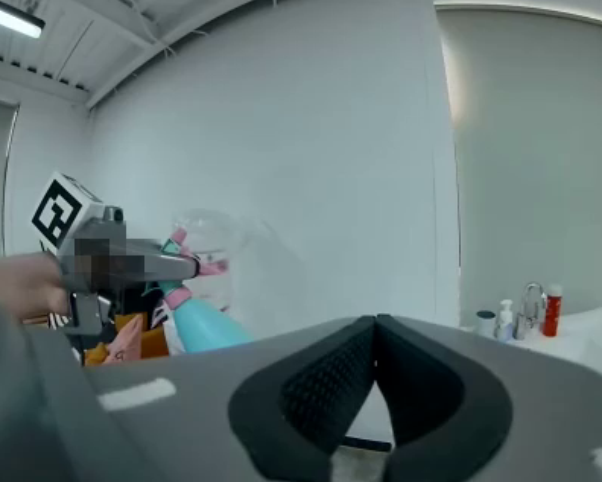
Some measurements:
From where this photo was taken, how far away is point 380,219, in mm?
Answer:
It's 878 mm away.
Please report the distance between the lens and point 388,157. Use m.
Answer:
Somewhere near 0.834 m.
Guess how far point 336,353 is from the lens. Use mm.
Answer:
Point 336,353 sits about 85 mm away.
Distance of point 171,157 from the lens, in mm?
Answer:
The camera is 1466 mm from point 171,157.
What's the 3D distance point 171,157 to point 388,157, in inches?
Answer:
I get 54.7 in.
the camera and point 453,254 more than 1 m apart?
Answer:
no
